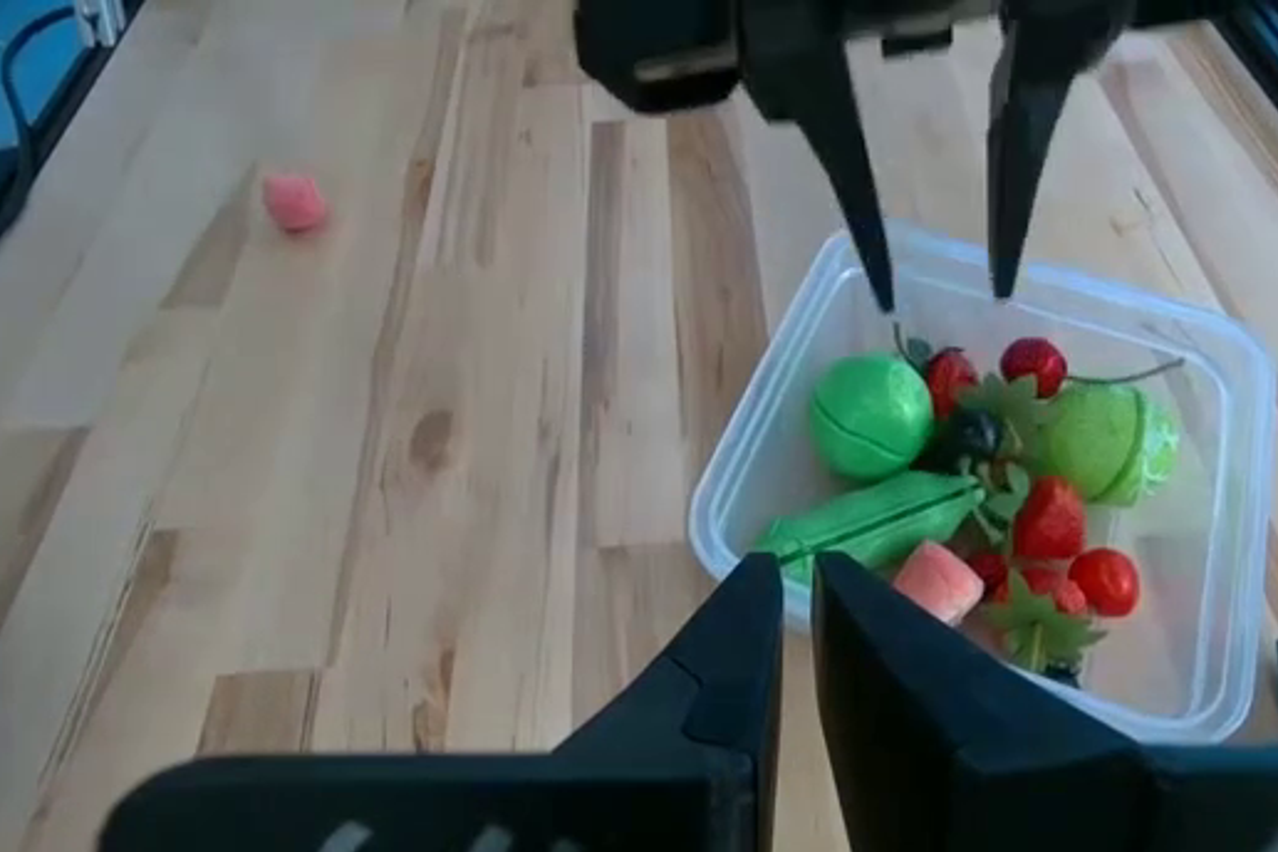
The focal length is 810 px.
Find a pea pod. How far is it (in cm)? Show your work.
Position in the image: (912, 508)
Opposite edges: (858, 491), (886, 565)
Span in pixels = sqrt((886 - 858)**2 + (565 - 491)**2) = 79 px
Real span ~ 3.2 cm
Distance = focal length * real span / span in pixels = 810 * 3.2 / 79 = 32.8 cm
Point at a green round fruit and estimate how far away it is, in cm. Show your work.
Position in the image: (873, 397)
Opposite edges: (871, 355), (871, 479)
Span in pixels = 479 - 355 = 124 px
Real span ~ 5.5 cm
Distance = focal length * real span / span in pixels = 810 * 5.5 / 124 = 35.9 cm
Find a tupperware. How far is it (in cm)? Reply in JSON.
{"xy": [1170, 669], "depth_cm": 32.2}
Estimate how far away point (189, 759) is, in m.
0.306
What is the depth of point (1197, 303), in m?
0.436
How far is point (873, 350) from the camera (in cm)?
39.8
